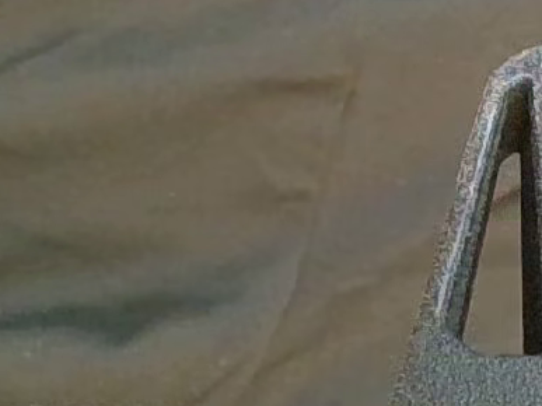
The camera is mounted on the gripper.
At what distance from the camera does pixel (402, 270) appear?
22.6 centimetres
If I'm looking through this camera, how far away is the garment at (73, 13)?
21.3 centimetres
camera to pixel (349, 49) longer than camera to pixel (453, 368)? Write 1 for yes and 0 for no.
1
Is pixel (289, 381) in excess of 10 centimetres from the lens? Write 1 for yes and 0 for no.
1
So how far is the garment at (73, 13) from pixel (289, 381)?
9.8 centimetres
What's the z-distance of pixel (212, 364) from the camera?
21.1 centimetres
